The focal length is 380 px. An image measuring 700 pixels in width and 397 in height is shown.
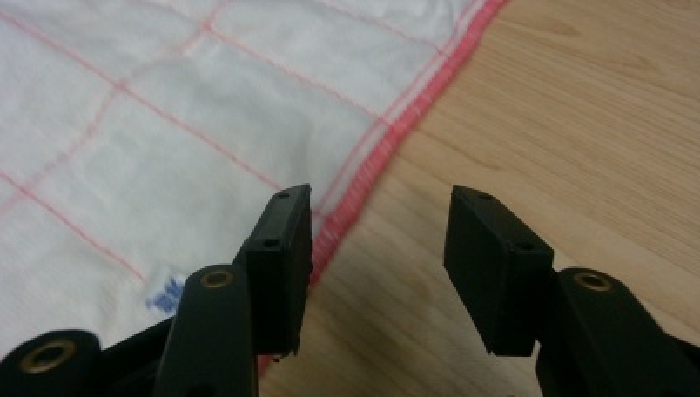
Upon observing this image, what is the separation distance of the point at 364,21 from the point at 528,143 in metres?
0.089

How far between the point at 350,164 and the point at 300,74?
1.84 inches

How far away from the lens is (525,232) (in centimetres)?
7.4

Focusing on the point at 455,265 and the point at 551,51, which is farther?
the point at 551,51

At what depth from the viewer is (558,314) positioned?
65 mm

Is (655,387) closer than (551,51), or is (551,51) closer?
(655,387)

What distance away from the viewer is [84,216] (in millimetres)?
119

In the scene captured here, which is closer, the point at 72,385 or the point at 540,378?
the point at 72,385

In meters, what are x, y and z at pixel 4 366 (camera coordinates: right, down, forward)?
(-0.048, 0.023, 0.051)

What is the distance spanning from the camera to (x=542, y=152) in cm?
14.6

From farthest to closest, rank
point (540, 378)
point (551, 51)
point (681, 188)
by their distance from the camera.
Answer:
point (551, 51)
point (681, 188)
point (540, 378)

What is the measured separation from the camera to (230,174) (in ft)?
0.428

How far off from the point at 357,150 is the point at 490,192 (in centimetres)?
5.0

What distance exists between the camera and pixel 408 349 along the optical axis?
0.110 m

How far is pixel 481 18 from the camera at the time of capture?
0.587ft

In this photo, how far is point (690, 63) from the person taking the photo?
0.176 metres

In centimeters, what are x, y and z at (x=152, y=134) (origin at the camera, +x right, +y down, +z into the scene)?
(-7.2, -2.3, 13.5)

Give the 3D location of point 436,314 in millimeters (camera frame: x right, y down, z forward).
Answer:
(26, 35, 115)

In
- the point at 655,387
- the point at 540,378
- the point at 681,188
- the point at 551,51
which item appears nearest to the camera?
the point at 655,387

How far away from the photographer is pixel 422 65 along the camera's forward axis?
0.162 meters

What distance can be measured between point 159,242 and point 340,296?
0.060 metres

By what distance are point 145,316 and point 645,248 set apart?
0.537 ft

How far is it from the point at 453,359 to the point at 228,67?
135 millimetres
